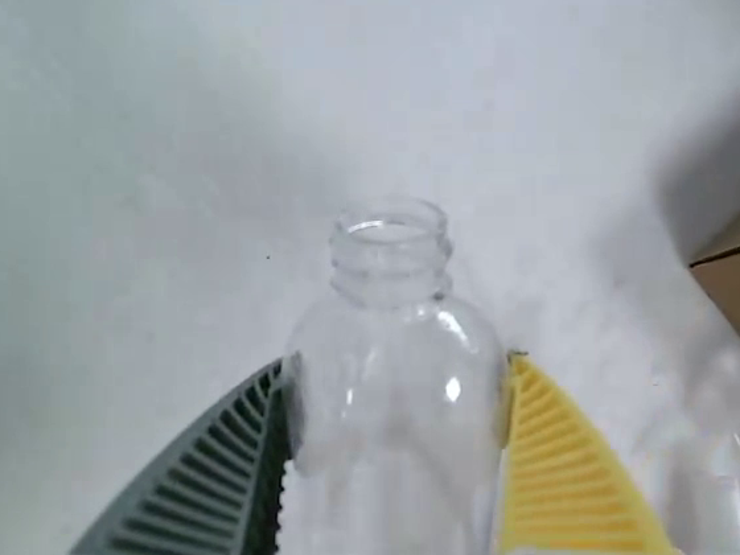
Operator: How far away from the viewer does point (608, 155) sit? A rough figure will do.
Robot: I'd say 24 centimetres.
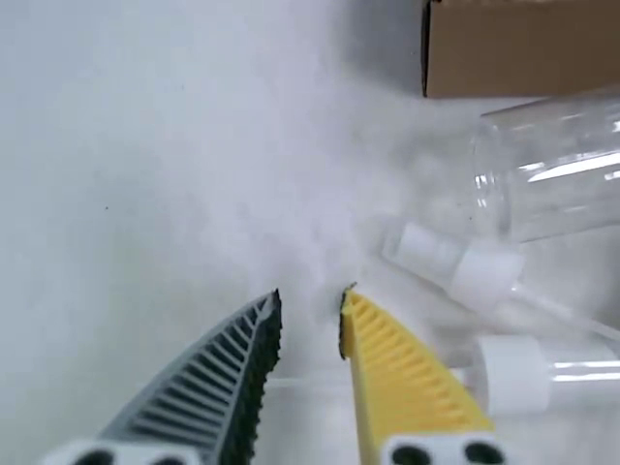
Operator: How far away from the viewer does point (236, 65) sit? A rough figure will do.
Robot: I'd say 21 centimetres.
